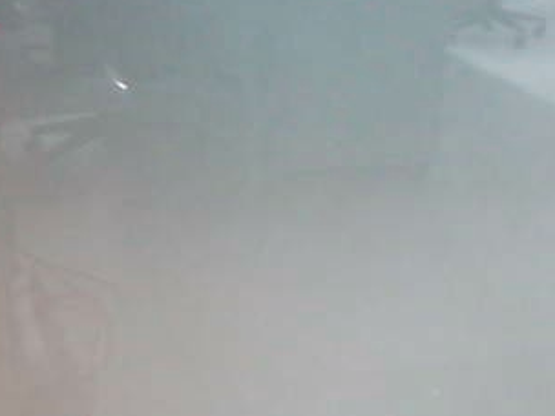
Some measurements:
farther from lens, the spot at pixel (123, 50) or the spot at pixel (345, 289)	spot at pixel (345, 289)
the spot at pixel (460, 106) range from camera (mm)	445
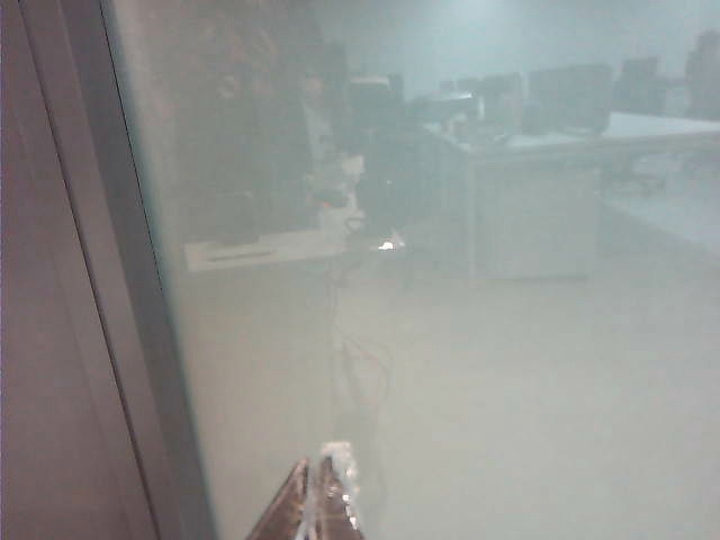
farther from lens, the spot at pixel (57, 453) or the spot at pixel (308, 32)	spot at pixel (57, 453)
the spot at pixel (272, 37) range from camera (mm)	405
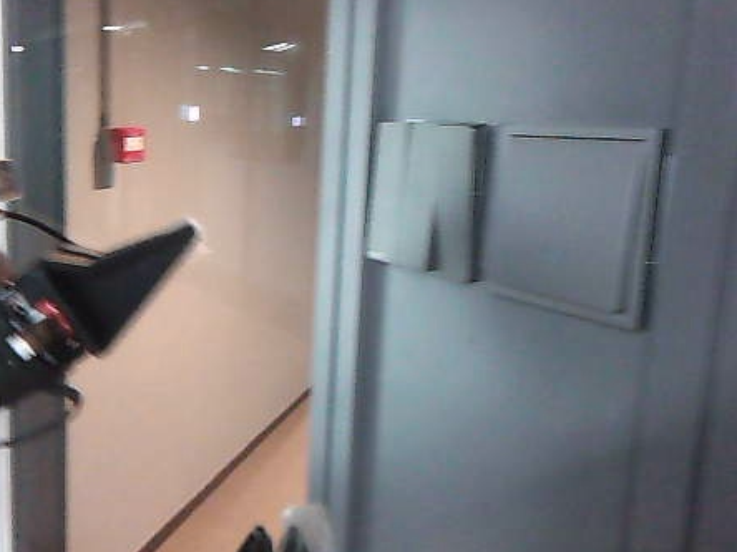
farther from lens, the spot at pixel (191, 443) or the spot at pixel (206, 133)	spot at pixel (191, 443)
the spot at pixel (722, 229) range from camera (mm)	320
